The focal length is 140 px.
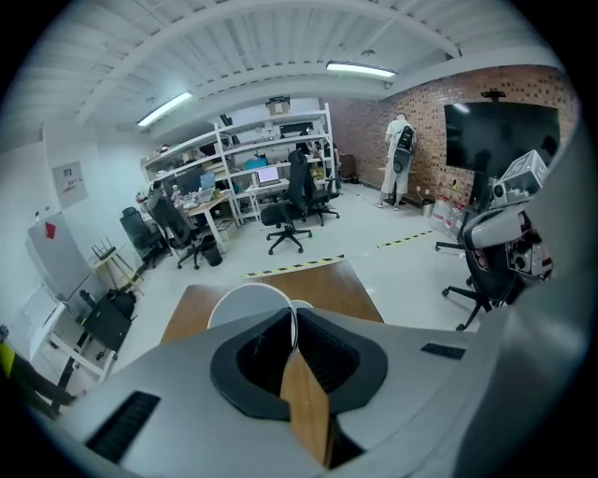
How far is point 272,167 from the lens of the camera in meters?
2.256

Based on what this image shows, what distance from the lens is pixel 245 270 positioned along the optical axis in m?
1.614

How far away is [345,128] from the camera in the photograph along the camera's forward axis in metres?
4.632

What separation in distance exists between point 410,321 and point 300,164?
1.812 meters

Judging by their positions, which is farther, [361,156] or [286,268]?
[361,156]

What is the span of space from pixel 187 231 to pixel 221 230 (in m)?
0.690

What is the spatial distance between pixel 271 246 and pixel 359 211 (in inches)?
72.47

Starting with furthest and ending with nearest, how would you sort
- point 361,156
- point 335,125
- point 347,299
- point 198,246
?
point 335,125 → point 361,156 → point 198,246 → point 347,299

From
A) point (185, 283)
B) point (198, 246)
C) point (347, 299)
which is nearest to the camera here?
point (347, 299)

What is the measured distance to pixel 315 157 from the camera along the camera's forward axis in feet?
8.084

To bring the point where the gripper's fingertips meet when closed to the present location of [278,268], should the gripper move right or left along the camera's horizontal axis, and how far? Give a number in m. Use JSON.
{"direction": "left", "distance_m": 0.199}

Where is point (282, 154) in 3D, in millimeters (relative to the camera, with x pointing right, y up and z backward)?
(-370, 2290, -3706)

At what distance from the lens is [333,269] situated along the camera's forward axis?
44.6cm

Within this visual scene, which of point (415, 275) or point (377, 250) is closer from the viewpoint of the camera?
point (415, 275)

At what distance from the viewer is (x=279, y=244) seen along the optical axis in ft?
6.619

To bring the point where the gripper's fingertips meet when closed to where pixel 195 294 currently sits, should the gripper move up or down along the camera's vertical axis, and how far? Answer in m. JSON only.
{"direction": "down", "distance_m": 0.157}

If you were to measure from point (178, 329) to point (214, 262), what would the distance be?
1615mm

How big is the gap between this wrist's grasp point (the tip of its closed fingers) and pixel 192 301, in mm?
480

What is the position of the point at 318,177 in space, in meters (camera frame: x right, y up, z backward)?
(0.446, 1.132, -2.675)

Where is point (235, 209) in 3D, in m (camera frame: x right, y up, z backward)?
(-1.229, 0.519, -2.765)

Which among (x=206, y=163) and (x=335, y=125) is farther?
(x=335, y=125)

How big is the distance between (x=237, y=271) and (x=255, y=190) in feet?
3.960

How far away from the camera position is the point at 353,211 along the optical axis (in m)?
2.658

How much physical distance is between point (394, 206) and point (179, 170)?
173.22 inches

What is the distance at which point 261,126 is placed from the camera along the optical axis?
2364 mm

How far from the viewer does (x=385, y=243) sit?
5.486ft

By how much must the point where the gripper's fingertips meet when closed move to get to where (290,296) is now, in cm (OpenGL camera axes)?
(-2.4, -12.1, -26.9)
